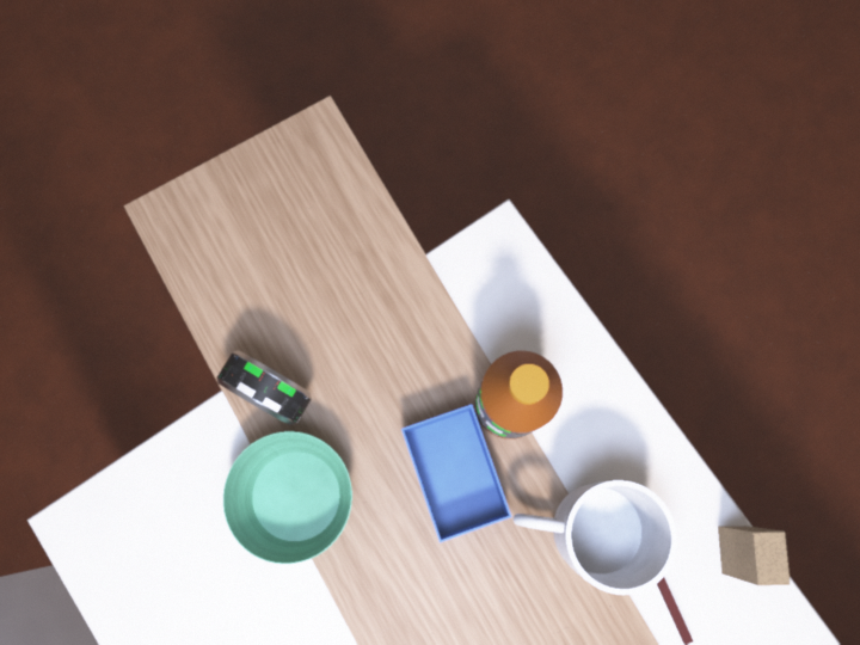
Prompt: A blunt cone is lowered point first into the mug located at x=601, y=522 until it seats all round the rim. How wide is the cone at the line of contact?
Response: 8.4 centimetres.

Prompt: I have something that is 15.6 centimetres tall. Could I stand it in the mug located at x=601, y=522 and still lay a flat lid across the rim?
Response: No.

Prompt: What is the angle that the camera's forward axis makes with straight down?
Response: 11 deg.

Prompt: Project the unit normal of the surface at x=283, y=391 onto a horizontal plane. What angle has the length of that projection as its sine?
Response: 36 deg.

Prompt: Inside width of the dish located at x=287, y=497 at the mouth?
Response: 11.4 centimetres.

